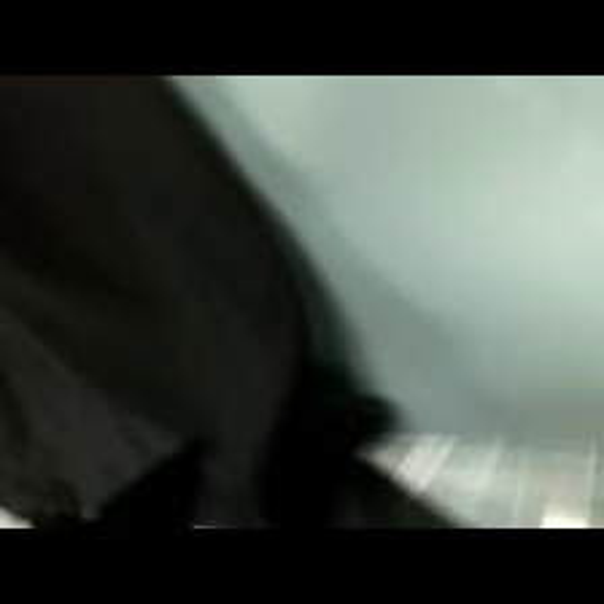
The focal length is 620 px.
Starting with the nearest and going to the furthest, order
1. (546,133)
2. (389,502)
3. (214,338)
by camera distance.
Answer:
(546,133) < (389,502) < (214,338)

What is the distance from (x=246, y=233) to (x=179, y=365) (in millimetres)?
77

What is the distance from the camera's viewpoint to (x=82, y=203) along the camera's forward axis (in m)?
0.210

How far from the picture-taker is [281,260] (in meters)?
0.167

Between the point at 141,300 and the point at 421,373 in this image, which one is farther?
the point at 141,300

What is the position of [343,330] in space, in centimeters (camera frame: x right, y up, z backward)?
(2.1, 0.1, -16.0)

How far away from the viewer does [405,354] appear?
152 millimetres

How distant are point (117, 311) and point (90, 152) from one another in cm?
6.9

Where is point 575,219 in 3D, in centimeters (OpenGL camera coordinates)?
(5.4, 2.0, -10.7)

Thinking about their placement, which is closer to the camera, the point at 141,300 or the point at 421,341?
the point at 421,341

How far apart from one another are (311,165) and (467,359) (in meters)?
0.056

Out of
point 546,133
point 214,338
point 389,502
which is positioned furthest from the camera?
point 214,338

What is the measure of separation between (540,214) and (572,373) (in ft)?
0.120

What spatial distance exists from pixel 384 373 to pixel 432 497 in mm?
45

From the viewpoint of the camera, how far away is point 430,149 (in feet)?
0.375

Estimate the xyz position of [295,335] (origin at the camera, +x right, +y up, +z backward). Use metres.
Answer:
(0.010, 0.000, -0.184)

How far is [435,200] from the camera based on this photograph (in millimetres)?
120

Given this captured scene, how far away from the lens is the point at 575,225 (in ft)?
0.352

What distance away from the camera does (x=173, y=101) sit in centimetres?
15.5

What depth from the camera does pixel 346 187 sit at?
0.131 m

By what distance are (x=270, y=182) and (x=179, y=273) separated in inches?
2.54

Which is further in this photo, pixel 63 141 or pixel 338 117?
pixel 63 141

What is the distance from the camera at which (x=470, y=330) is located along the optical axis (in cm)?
13.4
